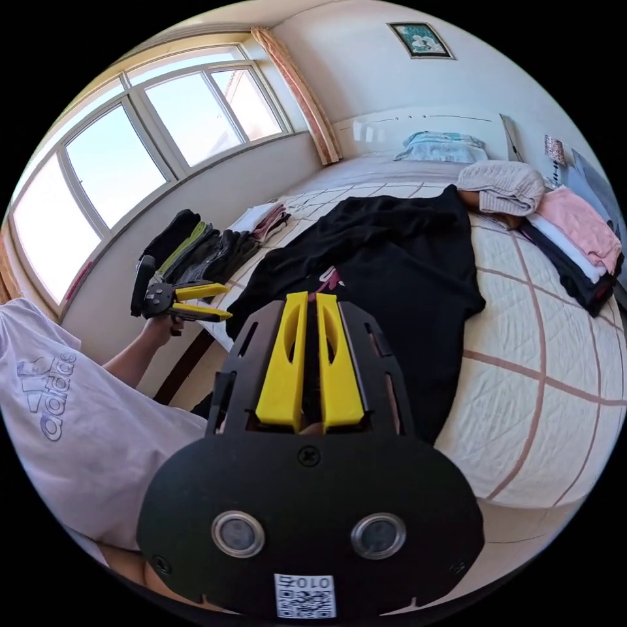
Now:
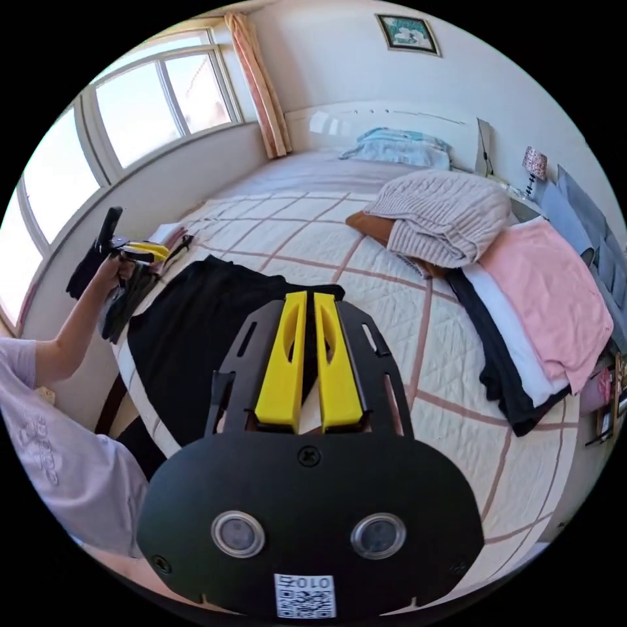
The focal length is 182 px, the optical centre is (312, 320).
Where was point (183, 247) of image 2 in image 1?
[282, 222]
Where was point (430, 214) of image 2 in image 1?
[501, 185]
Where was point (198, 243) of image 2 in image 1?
[296, 220]
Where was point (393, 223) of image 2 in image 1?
[478, 193]
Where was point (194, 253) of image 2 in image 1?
[297, 226]
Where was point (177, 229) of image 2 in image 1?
[275, 206]
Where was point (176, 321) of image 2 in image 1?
[313, 261]
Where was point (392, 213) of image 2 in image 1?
[475, 187]
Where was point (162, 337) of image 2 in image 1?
[296, 275]
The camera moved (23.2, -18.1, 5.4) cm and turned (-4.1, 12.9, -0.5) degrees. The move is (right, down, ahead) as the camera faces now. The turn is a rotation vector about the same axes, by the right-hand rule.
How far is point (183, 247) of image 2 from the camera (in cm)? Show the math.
Same point in image 1: (282, 222)
Lens distortion: too large to triangulate
Estimated depth ≈ 58.3 cm
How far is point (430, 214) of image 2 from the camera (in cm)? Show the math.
Same point in image 1: (501, 185)
Lens distortion: too large to triangulate
Estimated depth ≈ 26.5 cm
